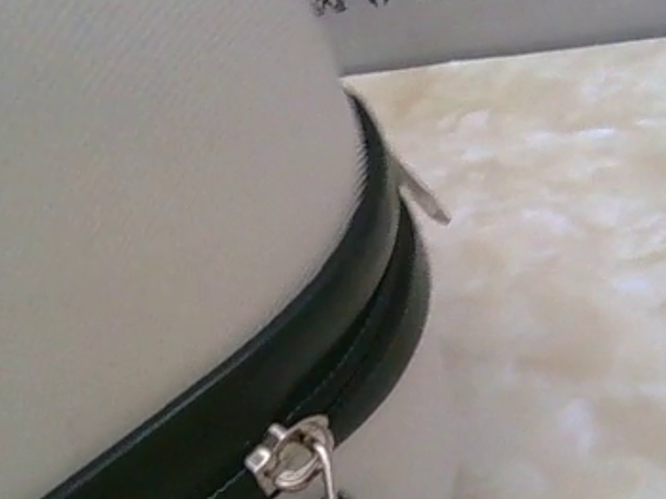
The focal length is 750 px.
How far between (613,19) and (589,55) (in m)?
0.02

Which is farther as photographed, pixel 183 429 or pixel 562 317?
pixel 562 317

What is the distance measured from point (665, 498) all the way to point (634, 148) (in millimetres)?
152

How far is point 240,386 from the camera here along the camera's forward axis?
0.339 ft

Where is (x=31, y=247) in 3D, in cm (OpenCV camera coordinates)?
(-3.4, 0.0, 8.4)

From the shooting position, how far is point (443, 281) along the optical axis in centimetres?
27.6

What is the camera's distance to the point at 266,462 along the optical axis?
106 millimetres

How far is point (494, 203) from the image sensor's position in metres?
0.30

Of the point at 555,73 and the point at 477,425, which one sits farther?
the point at 555,73

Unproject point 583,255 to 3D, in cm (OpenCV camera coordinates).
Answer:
(8.8, 0.2, 26.1)

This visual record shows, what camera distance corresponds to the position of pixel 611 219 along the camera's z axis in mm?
270

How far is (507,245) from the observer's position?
0.28 metres

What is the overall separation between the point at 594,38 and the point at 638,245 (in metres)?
0.15

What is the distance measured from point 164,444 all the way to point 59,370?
0.056 feet

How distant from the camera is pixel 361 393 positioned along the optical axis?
119 millimetres

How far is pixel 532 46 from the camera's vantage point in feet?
1.23
